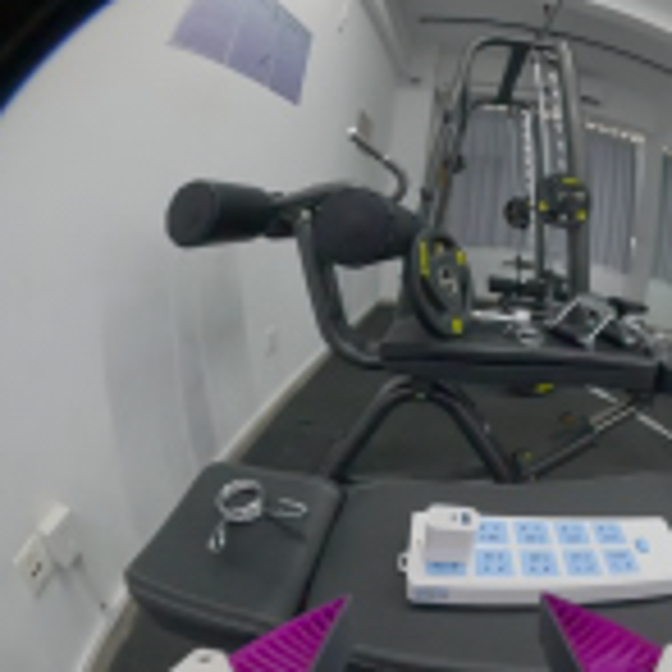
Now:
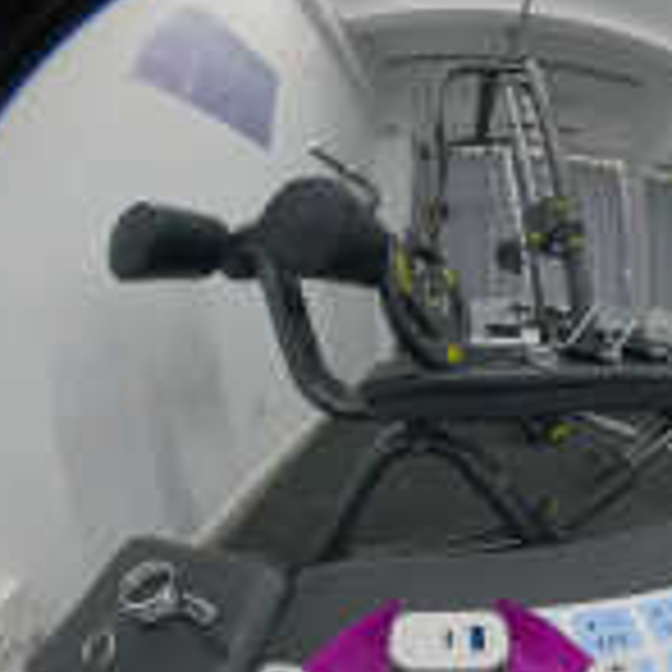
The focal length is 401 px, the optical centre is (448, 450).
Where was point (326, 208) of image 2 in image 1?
[372, 216]
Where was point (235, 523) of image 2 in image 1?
[247, 447]
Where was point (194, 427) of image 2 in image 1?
[218, 362]
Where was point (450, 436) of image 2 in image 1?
[446, 389]
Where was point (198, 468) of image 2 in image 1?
[220, 399]
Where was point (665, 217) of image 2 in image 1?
out of view
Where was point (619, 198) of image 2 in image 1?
[634, 171]
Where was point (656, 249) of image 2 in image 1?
[663, 223]
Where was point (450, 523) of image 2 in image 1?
[437, 460]
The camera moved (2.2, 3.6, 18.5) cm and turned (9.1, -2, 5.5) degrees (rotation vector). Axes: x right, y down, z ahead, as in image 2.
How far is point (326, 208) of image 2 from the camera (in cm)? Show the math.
In image 1: (372, 216)
Lens distortion: too large to triangulate
Depth: about 40.9 cm
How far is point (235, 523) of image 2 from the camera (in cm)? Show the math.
In image 1: (247, 447)
Lens distortion: too large to triangulate
Depth: about 125.2 cm
